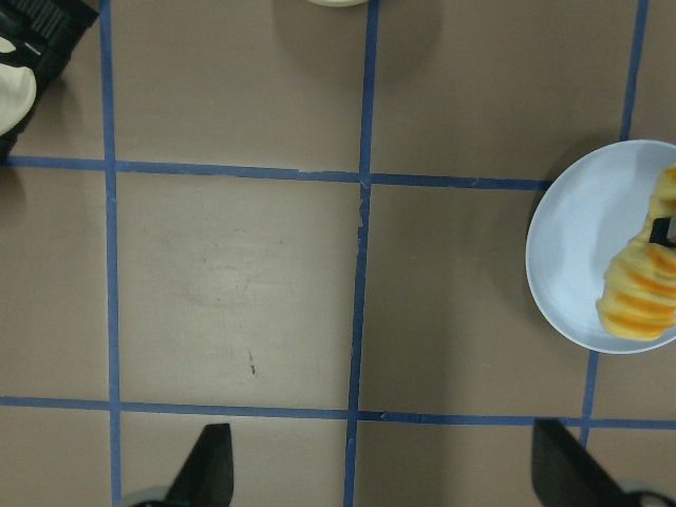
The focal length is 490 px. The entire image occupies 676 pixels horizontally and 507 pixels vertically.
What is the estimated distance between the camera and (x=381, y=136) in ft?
1.500

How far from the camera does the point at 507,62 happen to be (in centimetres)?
44.9

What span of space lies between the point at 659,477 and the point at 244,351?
0.456 meters

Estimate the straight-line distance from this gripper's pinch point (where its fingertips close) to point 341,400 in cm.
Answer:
34.7

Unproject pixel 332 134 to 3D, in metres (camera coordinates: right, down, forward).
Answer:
(-0.008, -0.113, 0.456)

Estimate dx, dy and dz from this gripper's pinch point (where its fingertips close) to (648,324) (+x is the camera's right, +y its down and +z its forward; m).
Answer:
(0.225, -0.004, 0.218)

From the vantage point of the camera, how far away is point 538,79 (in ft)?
1.484

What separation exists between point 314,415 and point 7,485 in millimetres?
325

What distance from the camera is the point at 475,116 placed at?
17.96 inches

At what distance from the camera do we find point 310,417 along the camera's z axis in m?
0.498

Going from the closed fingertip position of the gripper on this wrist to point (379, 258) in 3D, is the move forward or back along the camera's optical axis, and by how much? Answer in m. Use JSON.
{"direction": "forward", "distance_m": 0.314}

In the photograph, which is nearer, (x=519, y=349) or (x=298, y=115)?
(x=298, y=115)

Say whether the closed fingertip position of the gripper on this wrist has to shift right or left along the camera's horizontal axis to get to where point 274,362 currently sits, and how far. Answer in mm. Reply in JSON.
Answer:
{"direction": "left", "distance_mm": 79}

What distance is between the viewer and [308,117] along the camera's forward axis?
45.4 centimetres

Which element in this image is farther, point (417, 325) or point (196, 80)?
point (417, 325)

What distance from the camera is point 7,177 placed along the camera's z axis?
17.99 inches

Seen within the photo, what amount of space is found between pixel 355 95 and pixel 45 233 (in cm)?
32.0

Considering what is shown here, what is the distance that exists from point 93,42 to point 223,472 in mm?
438

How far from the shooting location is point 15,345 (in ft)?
1.577

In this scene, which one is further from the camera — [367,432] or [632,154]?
[367,432]

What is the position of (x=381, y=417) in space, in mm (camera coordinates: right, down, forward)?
(42, 165, 498)

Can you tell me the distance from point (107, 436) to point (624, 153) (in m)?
0.570

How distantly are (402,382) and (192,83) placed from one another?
1.148 feet

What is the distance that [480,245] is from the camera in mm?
475

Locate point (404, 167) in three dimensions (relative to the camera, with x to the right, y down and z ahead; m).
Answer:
(0.060, -0.083, 0.462)
